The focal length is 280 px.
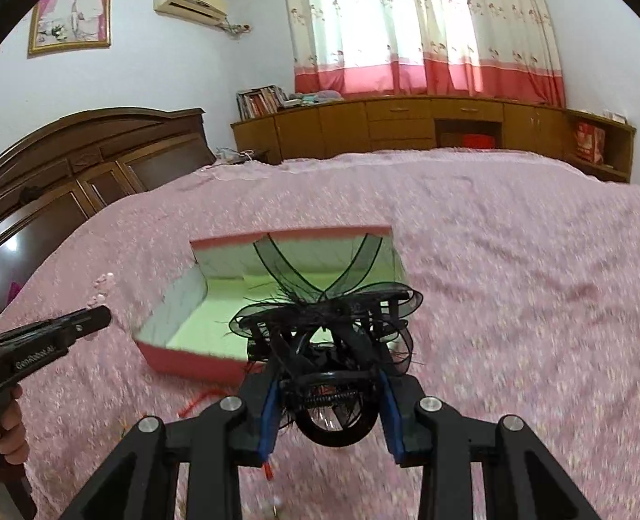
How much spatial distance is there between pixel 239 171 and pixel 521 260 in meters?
1.231

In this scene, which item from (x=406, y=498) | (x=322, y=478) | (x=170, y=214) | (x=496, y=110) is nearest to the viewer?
(x=406, y=498)

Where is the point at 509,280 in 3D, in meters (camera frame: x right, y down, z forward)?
(0.225, 0.021, 0.284)

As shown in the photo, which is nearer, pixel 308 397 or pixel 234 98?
pixel 308 397

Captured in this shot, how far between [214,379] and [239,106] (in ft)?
8.665

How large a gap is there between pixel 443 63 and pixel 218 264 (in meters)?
2.531

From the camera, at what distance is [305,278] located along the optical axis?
34.9 centimetres

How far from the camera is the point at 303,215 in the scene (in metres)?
0.537

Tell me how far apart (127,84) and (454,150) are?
1.766m

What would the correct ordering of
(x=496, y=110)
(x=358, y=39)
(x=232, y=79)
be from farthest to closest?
(x=232, y=79) > (x=358, y=39) > (x=496, y=110)

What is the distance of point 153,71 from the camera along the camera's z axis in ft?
4.148

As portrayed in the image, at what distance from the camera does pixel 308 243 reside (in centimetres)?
33.2

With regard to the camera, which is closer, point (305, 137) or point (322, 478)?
point (322, 478)

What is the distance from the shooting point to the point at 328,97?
2.106 m

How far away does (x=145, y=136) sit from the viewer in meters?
1.263

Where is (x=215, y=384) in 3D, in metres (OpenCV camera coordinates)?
(-0.104, 0.121, 0.246)

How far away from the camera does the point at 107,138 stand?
3.339 feet

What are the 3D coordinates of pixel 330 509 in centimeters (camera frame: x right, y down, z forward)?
(0.6, 16.2, 13.2)

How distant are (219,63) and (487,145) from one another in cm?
235.7

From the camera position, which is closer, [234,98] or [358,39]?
[358,39]

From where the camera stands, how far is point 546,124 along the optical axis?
4.705ft

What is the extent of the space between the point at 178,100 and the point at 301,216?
1.725 metres

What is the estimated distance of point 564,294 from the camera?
0.772ft
